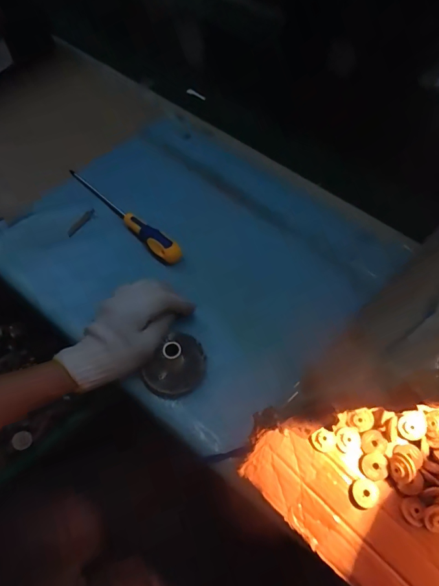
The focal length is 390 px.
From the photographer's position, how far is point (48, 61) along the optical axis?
78.3cm

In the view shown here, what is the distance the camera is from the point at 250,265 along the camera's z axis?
671 mm

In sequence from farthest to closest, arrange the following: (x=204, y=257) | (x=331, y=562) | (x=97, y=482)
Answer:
1. (x=204, y=257)
2. (x=97, y=482)
3. (x=331, y=562)

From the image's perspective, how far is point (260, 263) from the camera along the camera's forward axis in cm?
67.3

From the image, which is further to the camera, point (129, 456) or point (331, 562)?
point (129, 456)

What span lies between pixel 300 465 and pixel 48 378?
0.930 ft

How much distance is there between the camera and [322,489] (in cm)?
41.4

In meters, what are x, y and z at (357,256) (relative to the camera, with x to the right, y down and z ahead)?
(0.238, -0.063, 0.679)

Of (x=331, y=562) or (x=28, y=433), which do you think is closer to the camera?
(x=331, y=562)

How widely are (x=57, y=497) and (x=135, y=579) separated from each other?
15.0 centimetres

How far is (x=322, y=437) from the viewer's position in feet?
1.416

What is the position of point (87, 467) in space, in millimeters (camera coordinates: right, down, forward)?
(-197, 261, 587)

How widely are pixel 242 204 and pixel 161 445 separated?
1.372ft

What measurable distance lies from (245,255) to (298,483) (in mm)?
366

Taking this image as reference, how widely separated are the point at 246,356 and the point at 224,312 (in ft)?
0.296

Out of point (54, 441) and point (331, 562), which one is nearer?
point (331, 562)

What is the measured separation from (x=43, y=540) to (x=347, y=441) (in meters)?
0.392

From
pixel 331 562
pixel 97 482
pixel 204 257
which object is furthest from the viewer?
pixel 204 257

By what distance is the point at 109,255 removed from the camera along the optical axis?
22.52 inches

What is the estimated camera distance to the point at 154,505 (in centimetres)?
54.9

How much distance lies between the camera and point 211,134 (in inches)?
28.21

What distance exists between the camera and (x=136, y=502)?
549mm

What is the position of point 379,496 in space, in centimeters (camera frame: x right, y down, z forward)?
(16.7, 21.2, 40.9)
